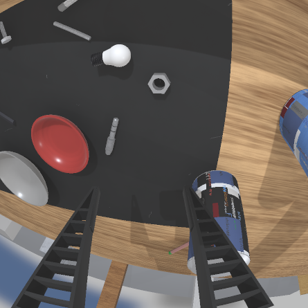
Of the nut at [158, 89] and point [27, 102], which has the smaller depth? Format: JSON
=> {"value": "nut at [158, 89]"}
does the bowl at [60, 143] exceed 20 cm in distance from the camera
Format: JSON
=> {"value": true}
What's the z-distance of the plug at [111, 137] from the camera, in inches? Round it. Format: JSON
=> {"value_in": 9}
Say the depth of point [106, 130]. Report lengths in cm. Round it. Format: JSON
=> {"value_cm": 24}
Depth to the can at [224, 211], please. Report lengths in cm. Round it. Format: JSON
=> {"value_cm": 19}
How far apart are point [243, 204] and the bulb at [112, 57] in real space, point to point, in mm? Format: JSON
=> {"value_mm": 274}
